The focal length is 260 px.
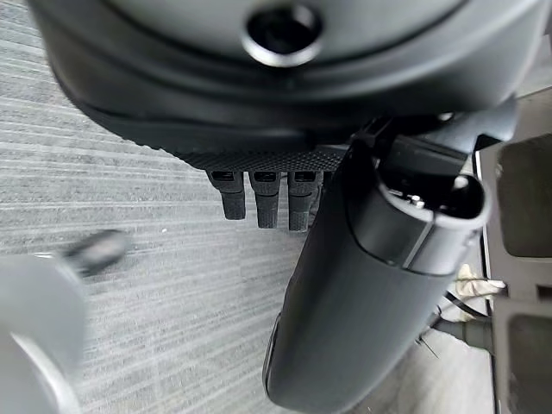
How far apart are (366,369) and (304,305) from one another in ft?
0.098

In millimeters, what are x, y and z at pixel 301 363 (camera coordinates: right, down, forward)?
(4, 51, 92)

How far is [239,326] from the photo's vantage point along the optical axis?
80.7cm

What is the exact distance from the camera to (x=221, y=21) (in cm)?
4.1

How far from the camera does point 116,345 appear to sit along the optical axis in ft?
1.923

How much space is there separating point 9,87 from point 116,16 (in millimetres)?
728

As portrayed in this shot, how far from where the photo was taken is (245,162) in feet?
0.308

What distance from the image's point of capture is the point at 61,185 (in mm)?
549

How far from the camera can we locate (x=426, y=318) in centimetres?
7.7

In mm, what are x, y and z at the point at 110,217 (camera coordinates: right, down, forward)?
(-409, 1, 601)

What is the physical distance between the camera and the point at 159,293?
0.658 metres

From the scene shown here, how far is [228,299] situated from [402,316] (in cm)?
77.7

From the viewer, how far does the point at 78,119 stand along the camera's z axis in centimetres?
57.5

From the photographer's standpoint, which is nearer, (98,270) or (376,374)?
(376,374)

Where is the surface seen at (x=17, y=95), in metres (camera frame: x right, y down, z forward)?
(-0.538, -0.242, 0.507)

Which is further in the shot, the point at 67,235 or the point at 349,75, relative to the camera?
the point at 67,235

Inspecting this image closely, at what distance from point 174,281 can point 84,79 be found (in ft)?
2.341

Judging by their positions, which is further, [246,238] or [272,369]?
[246,238]

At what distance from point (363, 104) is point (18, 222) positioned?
27.66 inches

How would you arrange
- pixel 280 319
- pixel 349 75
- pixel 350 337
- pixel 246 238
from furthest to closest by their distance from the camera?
pixel 246 238 > pixel 280 319 > pixel 350 337 > pixel 349 75

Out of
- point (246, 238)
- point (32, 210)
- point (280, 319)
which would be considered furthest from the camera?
point (246, 238)

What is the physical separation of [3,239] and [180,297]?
0.370 meters

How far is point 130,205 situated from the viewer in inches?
24.77
